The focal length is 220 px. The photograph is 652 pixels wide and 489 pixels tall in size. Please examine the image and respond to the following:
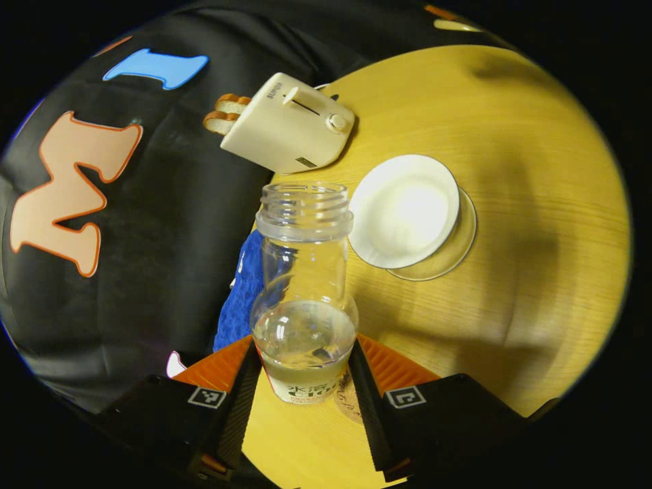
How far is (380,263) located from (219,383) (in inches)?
4.83

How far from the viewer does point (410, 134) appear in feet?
0.78

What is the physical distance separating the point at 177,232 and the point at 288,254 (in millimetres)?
429

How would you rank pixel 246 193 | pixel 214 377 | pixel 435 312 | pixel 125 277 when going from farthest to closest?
pixel 246 193
pixel 125 277
pixel 435 312
pixel 214 377

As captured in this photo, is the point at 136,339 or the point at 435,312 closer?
the point at 435,312

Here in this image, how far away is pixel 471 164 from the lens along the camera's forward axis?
17.1 cm

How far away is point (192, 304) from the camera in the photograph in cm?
43.2

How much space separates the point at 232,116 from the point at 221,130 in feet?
0.12

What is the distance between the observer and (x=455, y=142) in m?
0.19

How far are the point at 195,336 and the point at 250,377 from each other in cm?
51.4

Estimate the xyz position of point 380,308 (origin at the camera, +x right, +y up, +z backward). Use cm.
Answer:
(5.3, -6.8, -19.5)

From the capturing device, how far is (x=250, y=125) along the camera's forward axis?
0.23m

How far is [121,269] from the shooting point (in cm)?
30.4

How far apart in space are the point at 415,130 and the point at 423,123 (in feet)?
0.05

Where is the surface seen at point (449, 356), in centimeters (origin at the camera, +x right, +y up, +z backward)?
(10.0, -9.9, -13.1)

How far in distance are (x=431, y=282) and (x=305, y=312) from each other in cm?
12.5

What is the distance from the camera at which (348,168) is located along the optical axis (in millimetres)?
305

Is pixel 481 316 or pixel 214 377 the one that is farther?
pixel 481 316

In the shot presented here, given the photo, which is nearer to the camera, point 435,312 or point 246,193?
point 435,312

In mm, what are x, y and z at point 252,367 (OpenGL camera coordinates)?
(-40, -79, -100)

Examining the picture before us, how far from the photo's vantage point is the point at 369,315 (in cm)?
20.0

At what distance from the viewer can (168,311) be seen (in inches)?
15.56

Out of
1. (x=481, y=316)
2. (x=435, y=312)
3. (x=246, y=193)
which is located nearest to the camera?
(x=481, y=316)
